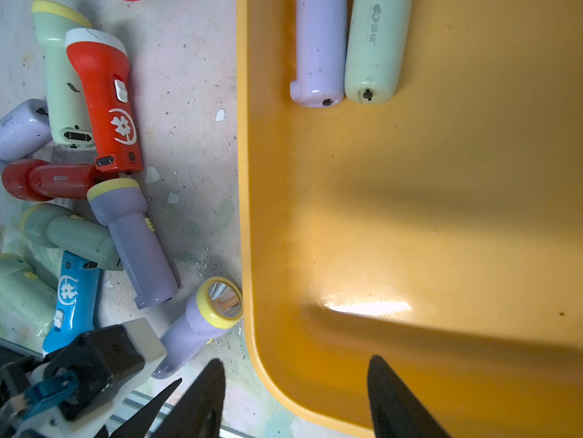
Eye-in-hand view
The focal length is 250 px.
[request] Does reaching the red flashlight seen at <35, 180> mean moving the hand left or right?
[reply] left
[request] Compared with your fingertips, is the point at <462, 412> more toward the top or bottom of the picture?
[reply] bottom
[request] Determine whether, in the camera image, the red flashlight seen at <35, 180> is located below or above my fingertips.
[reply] above
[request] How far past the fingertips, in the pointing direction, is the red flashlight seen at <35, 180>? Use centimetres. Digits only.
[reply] 20
